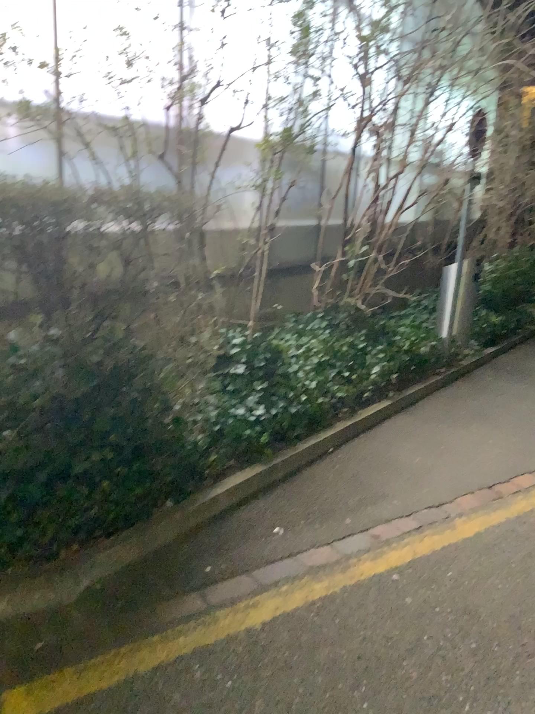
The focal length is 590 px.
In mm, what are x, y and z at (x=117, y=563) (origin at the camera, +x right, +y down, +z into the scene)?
(-605, 867, 2400)

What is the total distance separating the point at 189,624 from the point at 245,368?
1754 mm

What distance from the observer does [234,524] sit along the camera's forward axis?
2766 millimetres

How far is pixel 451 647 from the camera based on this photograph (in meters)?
2.11

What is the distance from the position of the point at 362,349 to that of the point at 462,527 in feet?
6.49

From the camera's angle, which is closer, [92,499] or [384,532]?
[92,499]

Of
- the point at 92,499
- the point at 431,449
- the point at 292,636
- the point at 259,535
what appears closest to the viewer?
the point at 292,636

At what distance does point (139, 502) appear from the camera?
8.61 ft

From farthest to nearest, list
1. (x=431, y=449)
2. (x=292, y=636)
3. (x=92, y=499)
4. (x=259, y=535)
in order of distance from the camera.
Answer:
(x=431, y=449) > (x=259, y=535) > (x=92, y=499) > (x=292, y=636)

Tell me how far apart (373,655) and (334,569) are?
50cm

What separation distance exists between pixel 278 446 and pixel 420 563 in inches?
44.0

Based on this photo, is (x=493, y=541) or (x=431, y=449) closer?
(x=493, y=541)

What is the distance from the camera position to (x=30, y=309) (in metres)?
2.06

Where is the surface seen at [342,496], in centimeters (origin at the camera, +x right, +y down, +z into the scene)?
(40, 77, 311)

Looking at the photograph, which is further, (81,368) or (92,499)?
(92,499)

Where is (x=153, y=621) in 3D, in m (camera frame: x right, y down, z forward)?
(-0.41, 0.98, 2.13)

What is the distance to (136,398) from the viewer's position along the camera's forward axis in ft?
8.13

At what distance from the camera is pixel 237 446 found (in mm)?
3240

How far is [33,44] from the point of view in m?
2.91

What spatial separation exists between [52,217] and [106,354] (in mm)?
540

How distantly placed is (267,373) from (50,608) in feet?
6.35

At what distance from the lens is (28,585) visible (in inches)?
86.3

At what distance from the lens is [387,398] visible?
14.4ft
